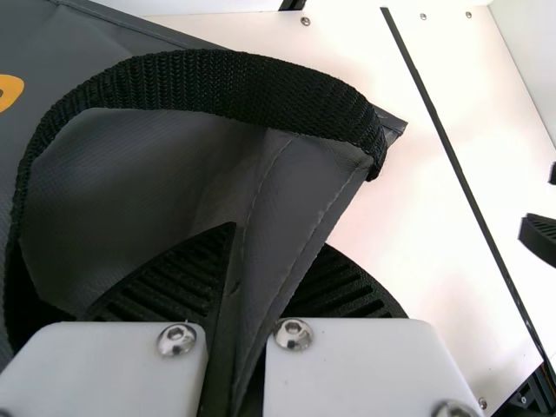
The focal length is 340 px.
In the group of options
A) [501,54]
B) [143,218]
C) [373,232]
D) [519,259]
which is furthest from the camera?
[501,54]

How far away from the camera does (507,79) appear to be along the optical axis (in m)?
0.646

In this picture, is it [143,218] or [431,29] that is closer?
[143,218]

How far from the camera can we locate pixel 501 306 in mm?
484

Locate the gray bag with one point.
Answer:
(148, 174)

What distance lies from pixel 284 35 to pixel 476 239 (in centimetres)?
40.0

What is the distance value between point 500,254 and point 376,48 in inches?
14.46

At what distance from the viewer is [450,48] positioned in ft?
1.947

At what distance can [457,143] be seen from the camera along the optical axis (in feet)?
1.754

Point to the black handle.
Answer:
(217,80)

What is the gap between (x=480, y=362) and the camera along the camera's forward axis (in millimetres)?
443

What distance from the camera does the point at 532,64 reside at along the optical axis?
65.5 centimetres

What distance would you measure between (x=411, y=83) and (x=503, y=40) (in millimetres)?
323

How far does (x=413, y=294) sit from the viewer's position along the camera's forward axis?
0.427m

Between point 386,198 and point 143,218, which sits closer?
point 143,218

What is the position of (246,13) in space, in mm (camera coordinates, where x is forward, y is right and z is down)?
(432, -41, -244)

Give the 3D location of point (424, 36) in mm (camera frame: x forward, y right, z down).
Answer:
(571, 249, -284)

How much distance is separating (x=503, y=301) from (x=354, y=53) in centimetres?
42.2

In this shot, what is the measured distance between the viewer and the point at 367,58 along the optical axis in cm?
50.1
